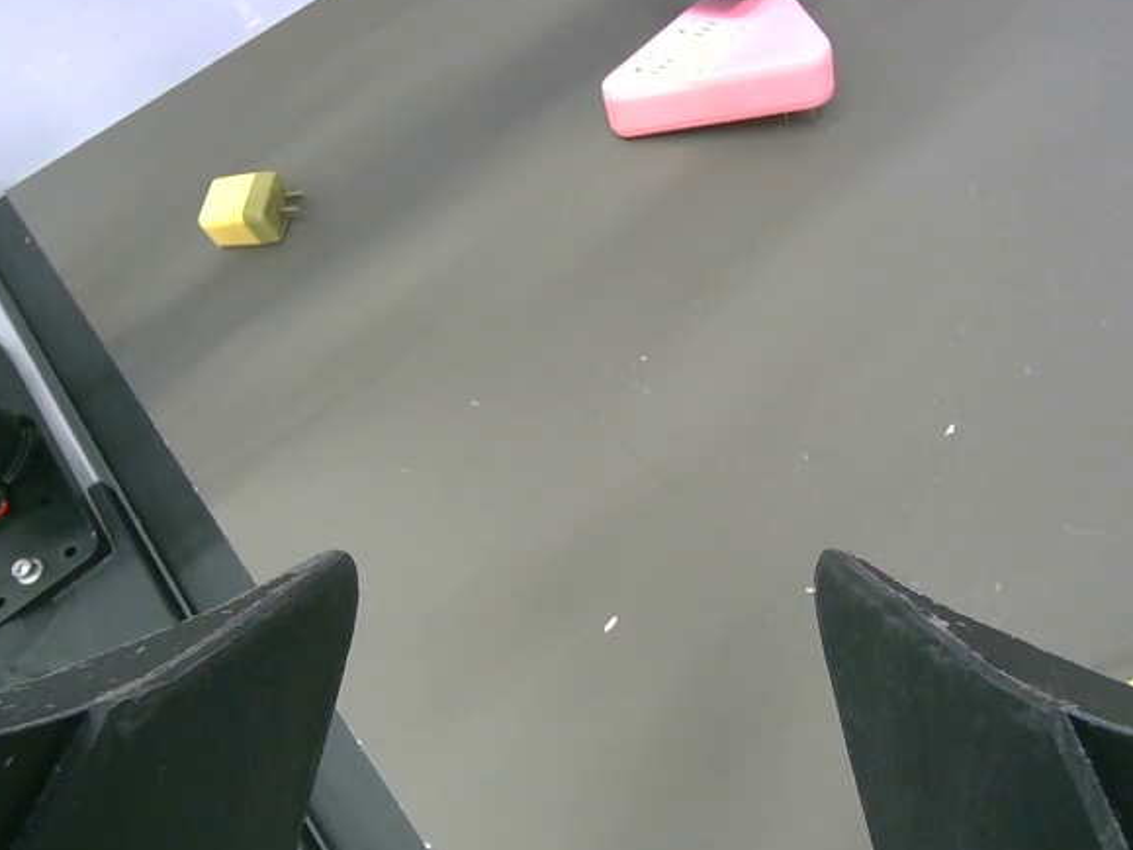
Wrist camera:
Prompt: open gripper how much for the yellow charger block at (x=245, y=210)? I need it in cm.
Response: 5.2 cm

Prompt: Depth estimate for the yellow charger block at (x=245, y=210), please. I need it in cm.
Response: 46.5 cm

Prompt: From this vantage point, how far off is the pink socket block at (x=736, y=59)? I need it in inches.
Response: 17.4 in

